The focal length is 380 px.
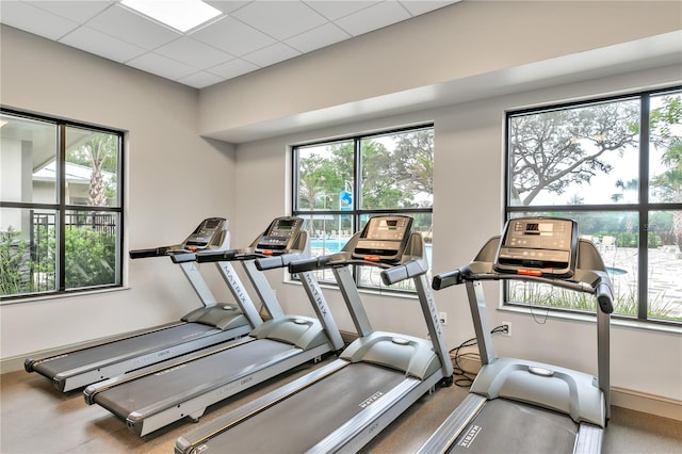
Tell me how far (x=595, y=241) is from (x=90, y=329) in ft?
17.3

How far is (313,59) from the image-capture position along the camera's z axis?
4.14 meters

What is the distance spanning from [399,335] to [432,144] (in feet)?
6.94

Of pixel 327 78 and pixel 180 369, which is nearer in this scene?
pixel 180 369

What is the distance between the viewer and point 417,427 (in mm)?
2709

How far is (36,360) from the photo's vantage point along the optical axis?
11.3 feet

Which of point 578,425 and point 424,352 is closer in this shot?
point 578,425

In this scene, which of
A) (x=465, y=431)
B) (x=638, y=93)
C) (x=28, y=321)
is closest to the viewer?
(x=465, y=431)

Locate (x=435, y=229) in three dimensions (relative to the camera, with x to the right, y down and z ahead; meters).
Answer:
(0.99, 0.03, 3.96)

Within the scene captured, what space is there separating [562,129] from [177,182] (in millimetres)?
4592

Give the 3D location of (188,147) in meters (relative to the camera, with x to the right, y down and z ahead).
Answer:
(-2.14, -1.11, 5.26)

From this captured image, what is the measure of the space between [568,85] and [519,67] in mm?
680

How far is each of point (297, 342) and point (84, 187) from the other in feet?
10.2

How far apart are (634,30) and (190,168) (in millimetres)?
4953

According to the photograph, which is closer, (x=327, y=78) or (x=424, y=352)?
(x=424, y=352)

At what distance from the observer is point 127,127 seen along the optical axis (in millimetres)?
4594

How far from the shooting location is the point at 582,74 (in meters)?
3.08

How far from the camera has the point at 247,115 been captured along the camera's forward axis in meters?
4.77

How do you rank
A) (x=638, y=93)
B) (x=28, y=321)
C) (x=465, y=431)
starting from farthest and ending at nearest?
(x=28, y=321) → (x=638, y=93) → (x=465, y=431)

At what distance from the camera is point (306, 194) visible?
5.32m

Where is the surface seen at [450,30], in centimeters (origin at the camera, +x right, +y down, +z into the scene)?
(94, -169, 324)

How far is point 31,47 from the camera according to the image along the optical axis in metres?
3.80

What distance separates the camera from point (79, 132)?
435 centimetres
